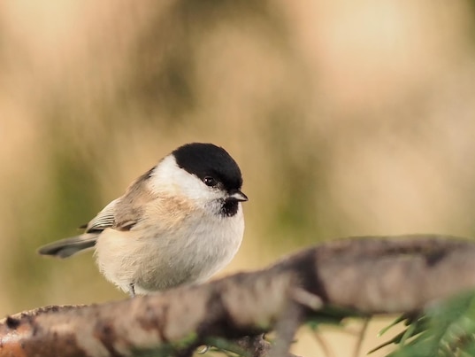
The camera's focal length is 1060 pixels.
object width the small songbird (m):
0.055
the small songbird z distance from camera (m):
0.477
